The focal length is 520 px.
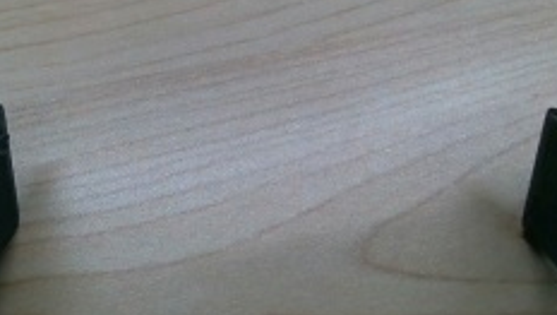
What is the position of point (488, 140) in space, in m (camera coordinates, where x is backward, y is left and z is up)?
(-0.107, -0.041, 0.004)

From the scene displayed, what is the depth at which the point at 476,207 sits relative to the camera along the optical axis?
0.336 ft

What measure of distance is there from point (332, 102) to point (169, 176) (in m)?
0.04

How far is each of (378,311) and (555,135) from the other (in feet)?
0.13

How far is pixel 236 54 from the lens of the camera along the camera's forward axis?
10.9 cm

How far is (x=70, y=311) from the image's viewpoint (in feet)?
0.29

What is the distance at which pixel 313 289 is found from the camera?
94 mm

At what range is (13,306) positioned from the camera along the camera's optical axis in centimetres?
8.8

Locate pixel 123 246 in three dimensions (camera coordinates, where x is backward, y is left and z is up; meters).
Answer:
(-0.093, 0.028, -0.016)

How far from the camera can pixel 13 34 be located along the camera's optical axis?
105 millimetres

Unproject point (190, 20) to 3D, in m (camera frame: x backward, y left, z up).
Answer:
(-0.110, 0.019, 0.030)

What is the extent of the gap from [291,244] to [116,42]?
0.06 m

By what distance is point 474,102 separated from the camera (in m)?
0.11

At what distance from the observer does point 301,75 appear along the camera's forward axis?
108 millimetres

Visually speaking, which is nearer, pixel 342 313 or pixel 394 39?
pixel 342 313

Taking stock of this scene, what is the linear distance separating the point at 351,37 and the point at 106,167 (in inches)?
2.28

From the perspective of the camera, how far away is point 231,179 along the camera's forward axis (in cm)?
9.9

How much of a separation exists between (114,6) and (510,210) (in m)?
0.09

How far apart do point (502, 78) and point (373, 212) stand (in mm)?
41

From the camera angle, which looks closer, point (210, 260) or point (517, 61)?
point (210, 260)
